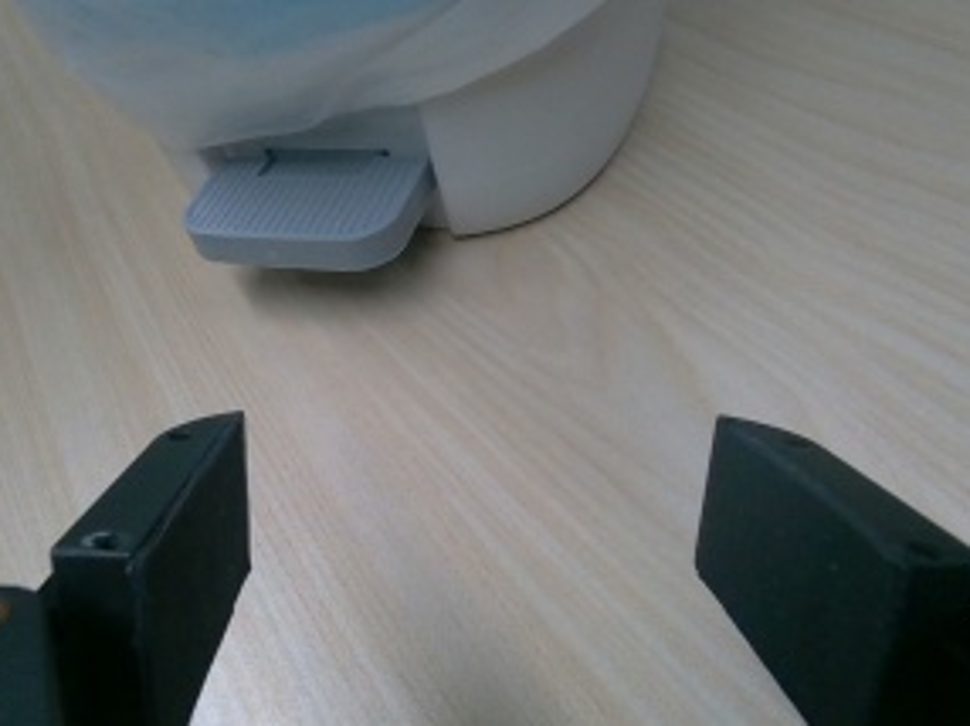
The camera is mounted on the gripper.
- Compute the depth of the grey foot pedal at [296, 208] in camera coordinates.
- About 19.9 cm
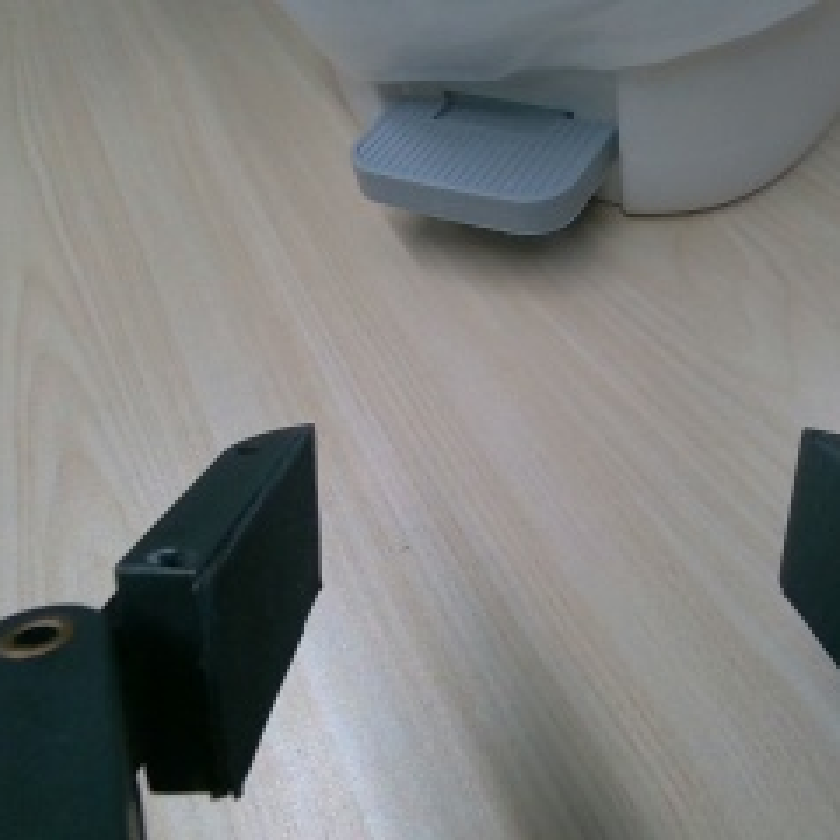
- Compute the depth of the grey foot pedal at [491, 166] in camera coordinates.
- About 19.3 cm
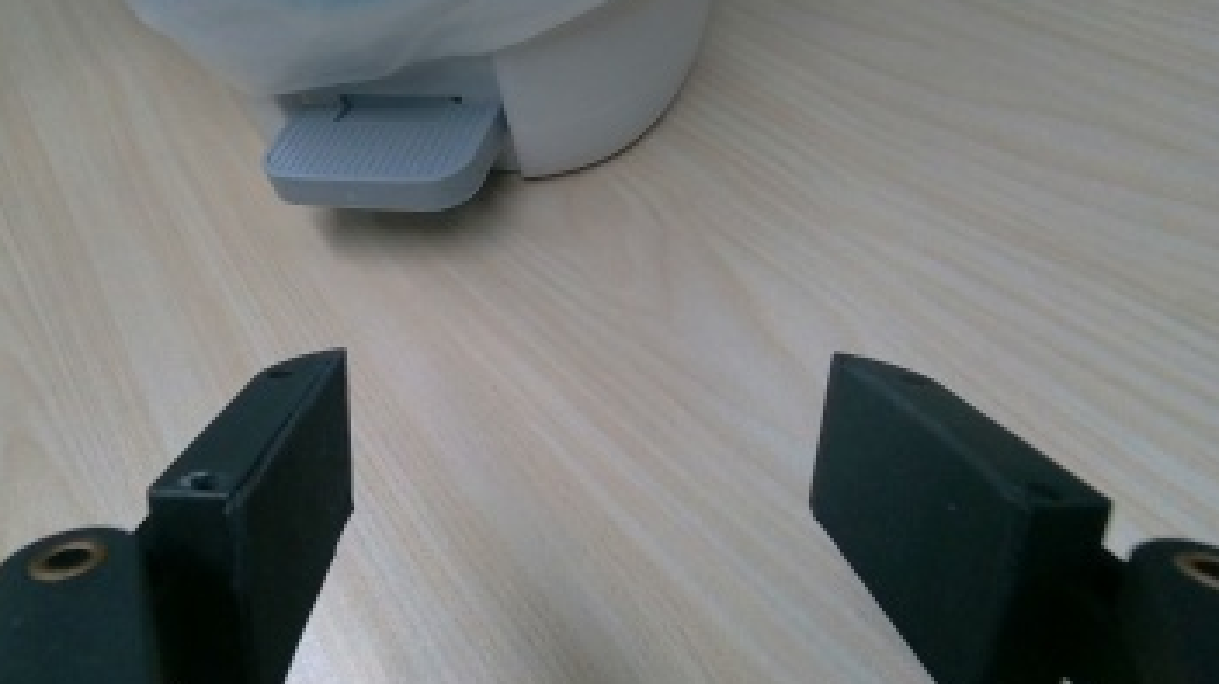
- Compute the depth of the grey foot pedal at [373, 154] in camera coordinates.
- About 21.2 cm
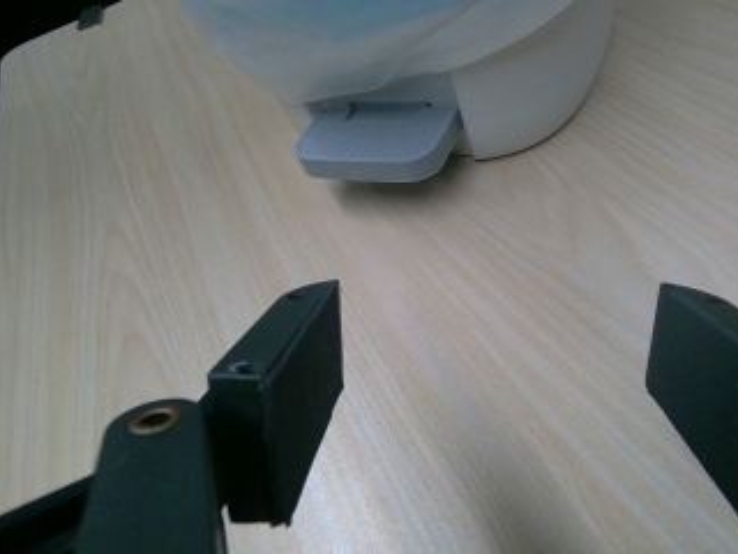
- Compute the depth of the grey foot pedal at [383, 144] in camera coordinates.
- About 20.2 cm
